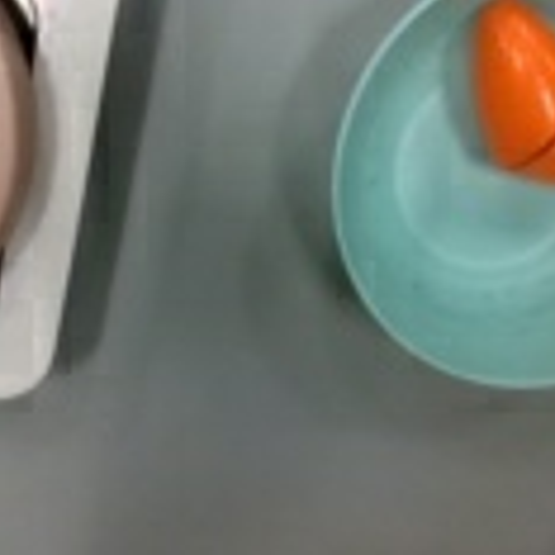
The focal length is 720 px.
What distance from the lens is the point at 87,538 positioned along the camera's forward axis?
284 mm

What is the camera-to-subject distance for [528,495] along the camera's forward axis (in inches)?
11.24

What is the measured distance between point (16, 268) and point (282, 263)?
0.090 m

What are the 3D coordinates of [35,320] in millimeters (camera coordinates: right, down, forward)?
(-75, 13, 228)

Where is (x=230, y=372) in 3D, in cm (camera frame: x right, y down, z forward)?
(-1.8, 3.6, 27.1)

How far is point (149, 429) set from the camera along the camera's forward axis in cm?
27.5

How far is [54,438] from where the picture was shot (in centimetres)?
27.4

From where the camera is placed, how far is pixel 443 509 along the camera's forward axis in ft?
0.938

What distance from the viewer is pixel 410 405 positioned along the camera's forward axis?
10.86 inches

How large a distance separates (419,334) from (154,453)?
115 millimetres

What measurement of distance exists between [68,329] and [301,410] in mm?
91

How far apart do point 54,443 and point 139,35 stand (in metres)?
0.151

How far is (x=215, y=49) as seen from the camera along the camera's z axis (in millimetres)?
247

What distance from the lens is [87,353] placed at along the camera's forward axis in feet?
0.878

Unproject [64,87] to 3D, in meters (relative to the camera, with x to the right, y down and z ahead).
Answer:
(-0.061, -0.054, 0.214)

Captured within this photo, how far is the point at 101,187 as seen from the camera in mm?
255

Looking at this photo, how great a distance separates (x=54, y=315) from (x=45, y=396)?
56 millimetres
